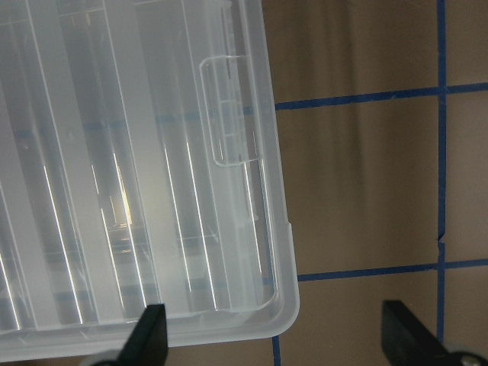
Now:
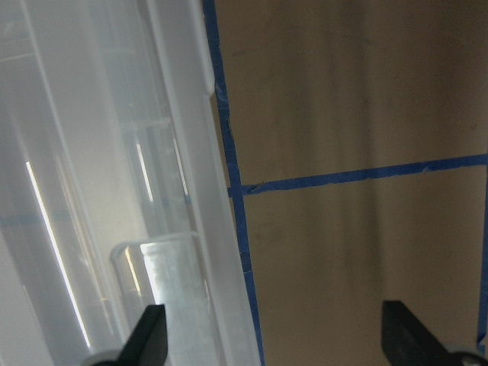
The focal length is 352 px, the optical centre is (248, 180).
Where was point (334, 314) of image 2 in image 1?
[326, 210]
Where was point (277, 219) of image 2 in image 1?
[286, 132]
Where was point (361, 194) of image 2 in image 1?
[346, 114]
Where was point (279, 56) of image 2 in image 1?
[290, 12]
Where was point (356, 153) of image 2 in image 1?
[343, 83]
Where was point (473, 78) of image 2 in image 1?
[424, 31]
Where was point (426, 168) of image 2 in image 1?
[394, 96]
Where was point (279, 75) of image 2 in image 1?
[290, 26]
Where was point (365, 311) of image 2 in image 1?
[350, 209]
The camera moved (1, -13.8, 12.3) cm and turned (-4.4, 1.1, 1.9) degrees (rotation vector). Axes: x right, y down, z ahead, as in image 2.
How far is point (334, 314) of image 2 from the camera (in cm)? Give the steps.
Same point in image 1: (326, 210)
Lens distortion: small
Corrected for the turn = (326, 210) rotated by (4.4, -1.1, -1.9) degrees = (319, 180)
Disparity in y = 180 - 314 = -134 px
Pixels from centre = 180 - 180 = 0 px
Depth = (focal length * move down - pixels from centre * move ahead) / disparity = (352 * (-13.8) - 0 * 12.3) / (-134) = (-4857.6 - 0) / (-134) = -4857.6 / (-134) = 36.3 cm
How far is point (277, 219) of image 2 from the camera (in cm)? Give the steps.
Same point in image 1: (286, 132)
Lens distortion: small
Corrected for the turn = (286, 132) rotated by (4.4, -1.1, -1.9) degrees = (278, 103)
Disparity in y = 103 - 219 = -116 px
Pixels from centre = 103 - 180 = -77 px
Depth = (focal length * move down - pixels from centre * move ahead) / disparity = (352 * (-13.8) - (-77) * 12.3) / (-116) = (-4857.6 - (-947.1)) / (-116) = -3910.5 / (-116) = 33.7 cm
